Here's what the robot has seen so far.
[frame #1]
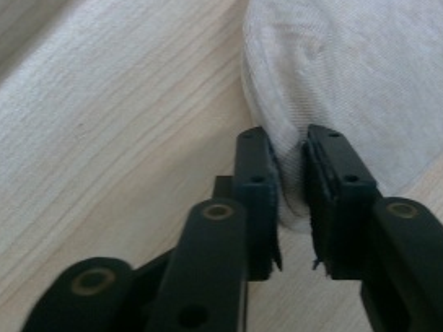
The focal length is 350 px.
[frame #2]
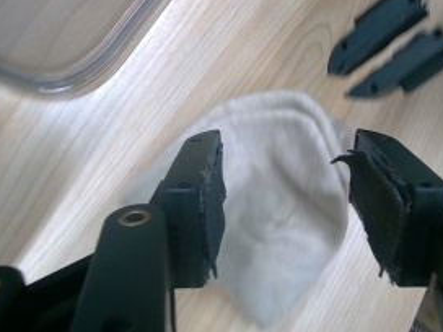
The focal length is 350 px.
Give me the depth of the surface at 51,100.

175 millimeters.

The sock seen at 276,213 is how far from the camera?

174 millimeters.

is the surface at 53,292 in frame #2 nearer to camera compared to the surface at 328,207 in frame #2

Yep.

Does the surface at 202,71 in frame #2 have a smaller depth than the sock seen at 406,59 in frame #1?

Nope.

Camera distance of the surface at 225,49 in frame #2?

188 millimeters.

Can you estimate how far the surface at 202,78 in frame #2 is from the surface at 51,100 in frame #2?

72 millimeters.

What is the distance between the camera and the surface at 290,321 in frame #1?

112 millimeters.

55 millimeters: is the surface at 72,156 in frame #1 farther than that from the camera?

Yep.

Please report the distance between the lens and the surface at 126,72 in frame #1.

105 millimeters.

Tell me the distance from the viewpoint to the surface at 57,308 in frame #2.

70 millimeters.

